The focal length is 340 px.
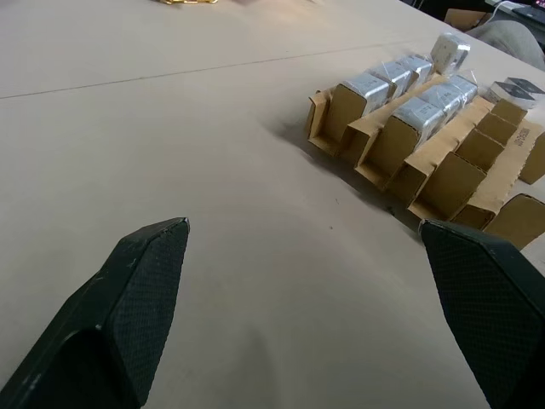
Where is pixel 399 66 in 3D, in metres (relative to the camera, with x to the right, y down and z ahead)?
(0.108, -0.119, 0.282)

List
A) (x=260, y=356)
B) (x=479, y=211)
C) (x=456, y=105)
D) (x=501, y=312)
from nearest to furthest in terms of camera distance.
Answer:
(x=501, y=312) < (x=260, y=356) < (x=479, y=211) < (x=456, y=105)

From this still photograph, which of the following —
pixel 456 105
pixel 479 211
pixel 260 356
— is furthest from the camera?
pixel 456 105

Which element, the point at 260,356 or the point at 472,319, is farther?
the point at 260,356

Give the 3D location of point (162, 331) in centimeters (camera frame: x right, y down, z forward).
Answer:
(-2.6, 3.0, 7.9)

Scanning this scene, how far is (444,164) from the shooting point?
0.209 m

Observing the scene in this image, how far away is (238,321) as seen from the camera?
140 mm

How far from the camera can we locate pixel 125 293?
6.1 cm

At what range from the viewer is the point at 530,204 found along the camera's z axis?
0.186 metres

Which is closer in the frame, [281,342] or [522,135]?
[281,342]

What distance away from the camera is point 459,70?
19.09 inches

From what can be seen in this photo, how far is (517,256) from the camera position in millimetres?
69

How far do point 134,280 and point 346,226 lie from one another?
158 mm

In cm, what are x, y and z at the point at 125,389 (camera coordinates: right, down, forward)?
(-2.7, 3.4, 6.2)

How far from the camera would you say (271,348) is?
13.6 centimetres

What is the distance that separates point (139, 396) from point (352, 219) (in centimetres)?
16.7

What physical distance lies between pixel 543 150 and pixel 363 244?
0.218m

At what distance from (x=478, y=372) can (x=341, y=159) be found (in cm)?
19.5

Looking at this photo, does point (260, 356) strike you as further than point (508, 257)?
Yes

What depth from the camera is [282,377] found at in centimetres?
13.0

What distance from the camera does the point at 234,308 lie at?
0.472ft

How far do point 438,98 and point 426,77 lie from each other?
79mm

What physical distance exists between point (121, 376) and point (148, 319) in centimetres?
1.3
